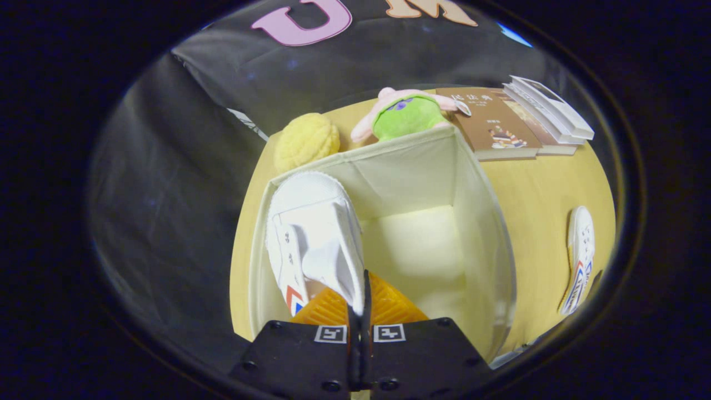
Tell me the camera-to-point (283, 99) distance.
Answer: 56.6 centimeters from the camera.
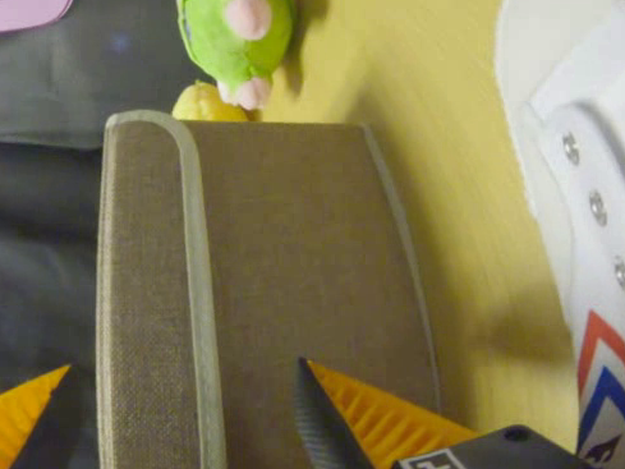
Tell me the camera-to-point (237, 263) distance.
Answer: 19.3 centimeters from the camera.
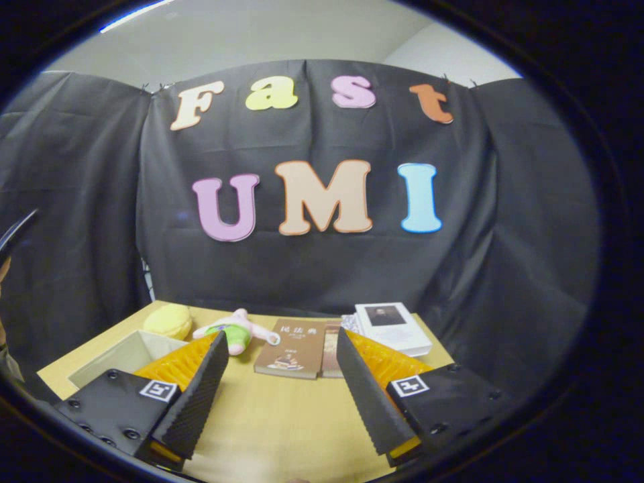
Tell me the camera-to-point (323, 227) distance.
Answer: 88.3 centimeters from the camera.
